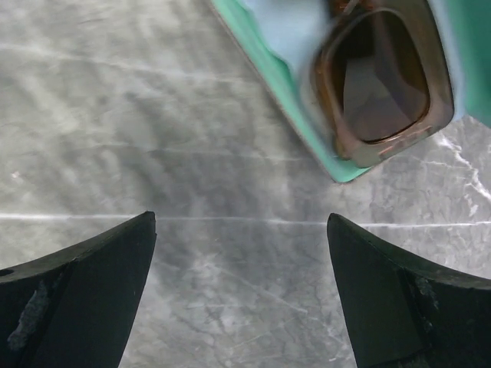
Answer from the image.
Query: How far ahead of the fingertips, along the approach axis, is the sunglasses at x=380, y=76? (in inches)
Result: 0.7 inches
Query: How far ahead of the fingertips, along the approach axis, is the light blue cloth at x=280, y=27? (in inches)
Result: 1.7 inches
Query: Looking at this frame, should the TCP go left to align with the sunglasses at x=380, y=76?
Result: no
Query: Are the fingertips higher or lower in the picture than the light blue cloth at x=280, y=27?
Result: lower
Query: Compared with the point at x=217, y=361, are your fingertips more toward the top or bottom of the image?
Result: top
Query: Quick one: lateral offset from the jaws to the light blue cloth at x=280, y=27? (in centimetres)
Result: 1.7 centimetres to the right
